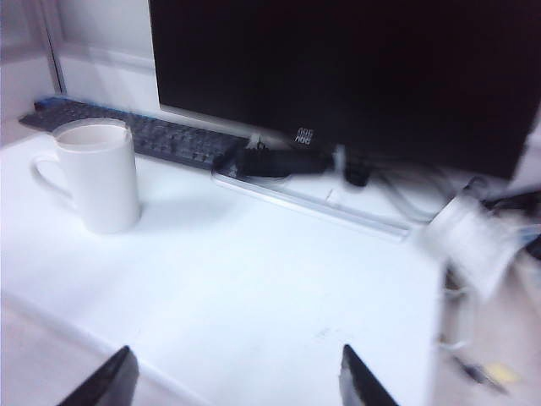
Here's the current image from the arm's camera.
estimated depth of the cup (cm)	43.1
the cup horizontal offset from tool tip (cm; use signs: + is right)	-20.1
